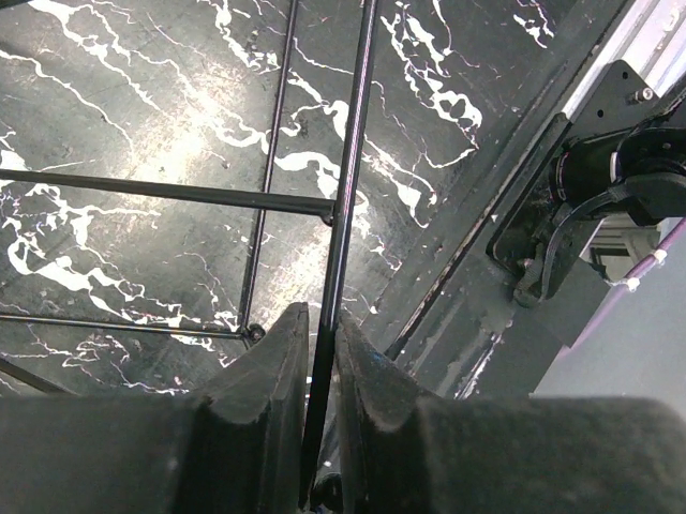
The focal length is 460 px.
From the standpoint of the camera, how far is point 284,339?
0.109 meters

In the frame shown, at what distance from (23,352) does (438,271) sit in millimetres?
286

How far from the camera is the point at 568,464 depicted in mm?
31

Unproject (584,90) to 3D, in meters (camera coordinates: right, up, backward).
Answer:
(0.198, 0.137, -0.386)

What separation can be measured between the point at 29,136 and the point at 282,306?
18.9cm

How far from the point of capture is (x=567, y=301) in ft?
1.270

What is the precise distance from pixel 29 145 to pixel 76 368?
5.53 inches

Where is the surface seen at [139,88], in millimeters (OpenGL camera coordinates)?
(-128, 107, -288)

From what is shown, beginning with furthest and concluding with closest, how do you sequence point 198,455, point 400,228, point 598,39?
point 598,39, point 400,228, point 198,455

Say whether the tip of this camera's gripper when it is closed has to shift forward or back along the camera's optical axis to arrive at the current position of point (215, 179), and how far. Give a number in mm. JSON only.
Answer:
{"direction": "forward", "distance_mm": 155}

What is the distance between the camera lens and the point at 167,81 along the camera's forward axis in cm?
29.2

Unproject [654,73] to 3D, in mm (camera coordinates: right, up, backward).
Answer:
(268, 158, -406)

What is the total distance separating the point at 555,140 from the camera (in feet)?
1.238

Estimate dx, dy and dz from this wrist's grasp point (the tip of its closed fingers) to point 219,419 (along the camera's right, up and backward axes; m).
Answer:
(-0.001, 0.007, 0.115)

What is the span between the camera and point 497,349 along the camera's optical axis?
14.65 inches

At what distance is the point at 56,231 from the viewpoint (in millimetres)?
277

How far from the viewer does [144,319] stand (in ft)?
0.967

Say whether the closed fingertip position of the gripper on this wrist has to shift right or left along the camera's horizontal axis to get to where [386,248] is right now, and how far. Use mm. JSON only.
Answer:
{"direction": "right", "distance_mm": 39}

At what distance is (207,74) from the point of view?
11.77 inches

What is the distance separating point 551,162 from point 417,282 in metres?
0.146

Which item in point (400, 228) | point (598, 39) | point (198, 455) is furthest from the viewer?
point (598, 39)

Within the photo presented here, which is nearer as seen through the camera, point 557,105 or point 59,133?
point 59,133

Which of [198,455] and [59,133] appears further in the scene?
[59,133]

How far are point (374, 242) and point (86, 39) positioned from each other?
22.7 cm

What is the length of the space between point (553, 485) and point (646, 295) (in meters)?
0.461

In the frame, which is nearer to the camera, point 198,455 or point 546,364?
point 198,455

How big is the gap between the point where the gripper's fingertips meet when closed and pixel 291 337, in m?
0.040
